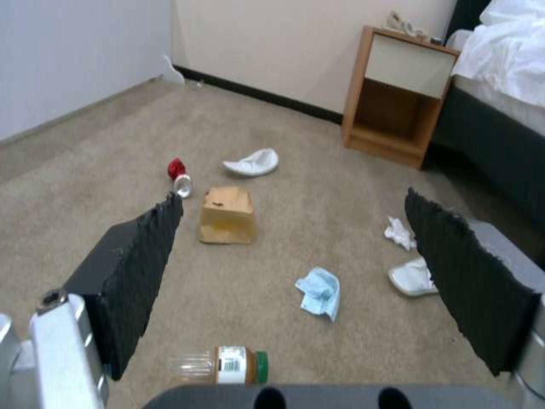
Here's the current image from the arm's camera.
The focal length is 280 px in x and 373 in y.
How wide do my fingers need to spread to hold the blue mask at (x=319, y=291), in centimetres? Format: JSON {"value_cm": 11.0}
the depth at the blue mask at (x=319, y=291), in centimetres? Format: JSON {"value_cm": 65.8}
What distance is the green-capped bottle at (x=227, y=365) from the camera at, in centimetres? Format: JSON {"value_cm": 45.3}
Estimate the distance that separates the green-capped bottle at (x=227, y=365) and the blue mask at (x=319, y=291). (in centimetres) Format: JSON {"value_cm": 28.0}
